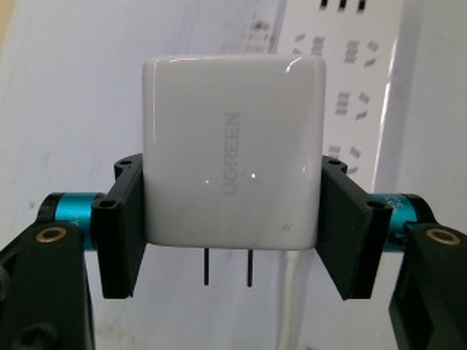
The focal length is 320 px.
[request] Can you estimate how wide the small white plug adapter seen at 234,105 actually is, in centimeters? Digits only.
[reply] 4.8
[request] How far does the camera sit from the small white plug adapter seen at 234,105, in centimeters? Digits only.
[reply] 8.4
